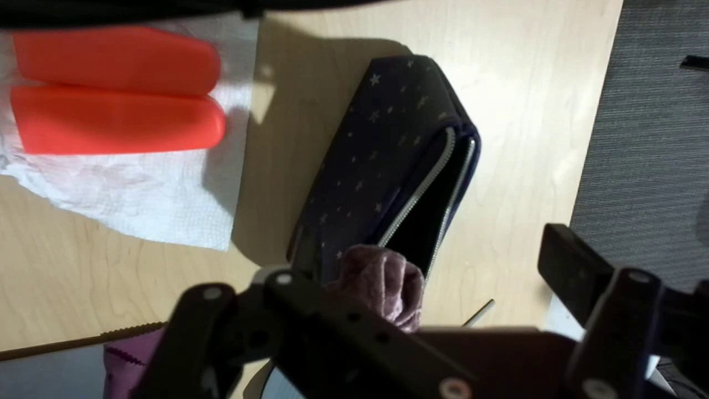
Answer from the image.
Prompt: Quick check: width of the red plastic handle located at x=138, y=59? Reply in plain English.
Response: It measures about 35 millimeters.

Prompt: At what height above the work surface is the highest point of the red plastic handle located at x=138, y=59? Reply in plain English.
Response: It reaches 22 millimeters.

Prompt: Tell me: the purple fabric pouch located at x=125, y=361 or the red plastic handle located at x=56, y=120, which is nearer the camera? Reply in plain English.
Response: Closer: the red plastic handle

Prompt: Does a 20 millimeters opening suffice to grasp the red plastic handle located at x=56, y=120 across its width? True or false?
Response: false

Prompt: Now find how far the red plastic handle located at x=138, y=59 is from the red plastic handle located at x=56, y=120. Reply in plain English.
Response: About 62 millimeters, straight-line.

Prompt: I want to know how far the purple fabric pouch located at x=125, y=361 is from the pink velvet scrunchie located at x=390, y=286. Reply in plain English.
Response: approx 277 millimeters

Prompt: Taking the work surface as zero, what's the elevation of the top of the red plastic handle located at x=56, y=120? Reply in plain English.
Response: Its top is 22 millimeters up.

